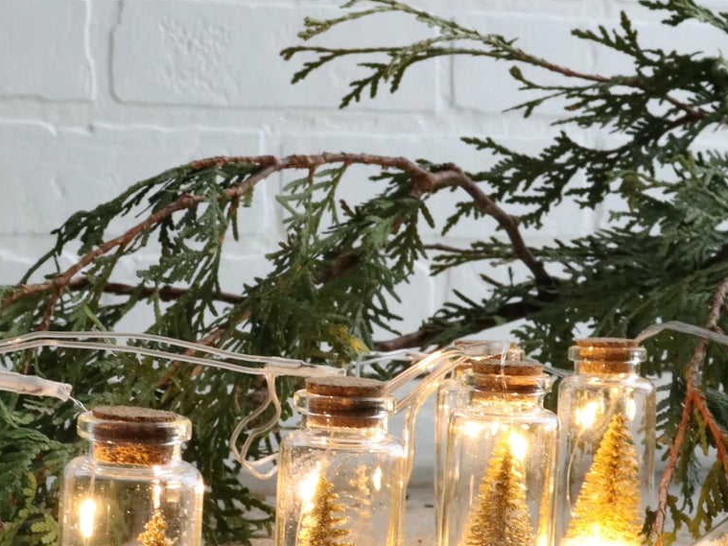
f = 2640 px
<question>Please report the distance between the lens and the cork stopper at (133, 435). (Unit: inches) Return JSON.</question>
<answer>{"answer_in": 27.7}</answer>
